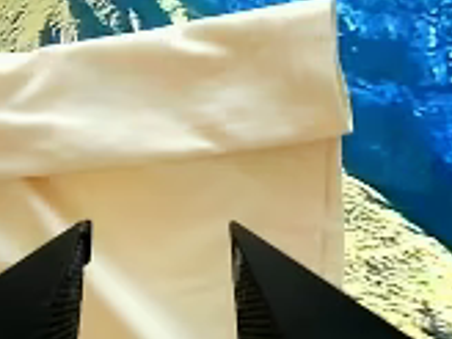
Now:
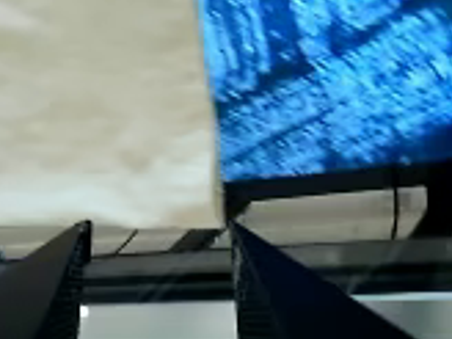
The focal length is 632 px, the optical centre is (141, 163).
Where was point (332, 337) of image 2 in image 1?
on the gripper
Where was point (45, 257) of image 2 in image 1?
on the gripper
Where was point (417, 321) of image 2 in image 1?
out of view
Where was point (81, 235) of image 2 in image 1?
on the gripper
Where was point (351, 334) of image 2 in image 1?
on the gripper
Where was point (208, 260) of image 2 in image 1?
out of view
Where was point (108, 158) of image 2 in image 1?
out of view
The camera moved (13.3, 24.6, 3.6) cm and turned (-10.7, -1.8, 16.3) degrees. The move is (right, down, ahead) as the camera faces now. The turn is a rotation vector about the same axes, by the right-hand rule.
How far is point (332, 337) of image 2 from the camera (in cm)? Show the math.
In image 1: it moves with the camera, so can't triangulate
Depth ≈ 10.5 cm
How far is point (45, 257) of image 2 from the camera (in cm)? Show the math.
In image 1: it moves with the camera, so can't triangulate
Depth ≈ 13.9 cm
